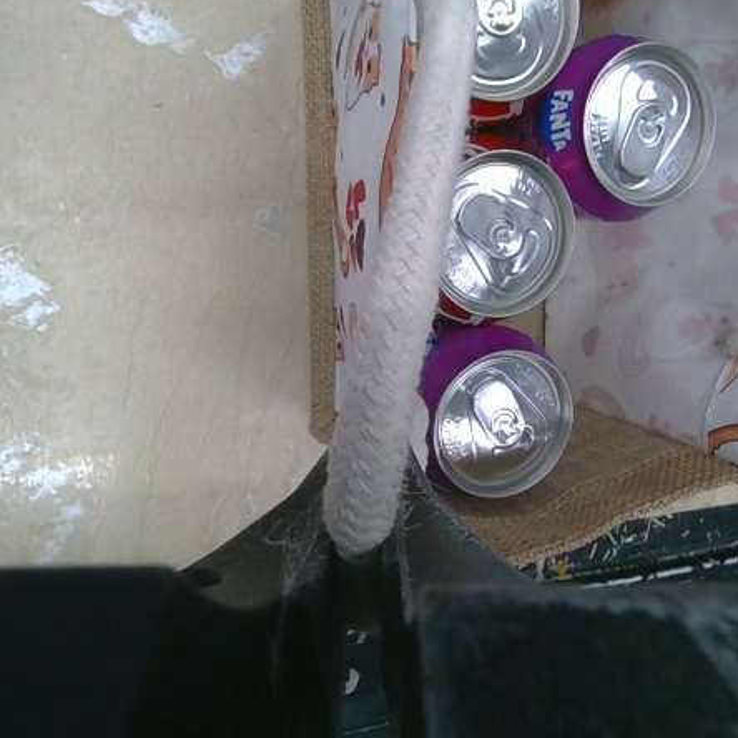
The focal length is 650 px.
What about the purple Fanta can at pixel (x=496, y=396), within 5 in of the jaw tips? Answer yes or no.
Yes.
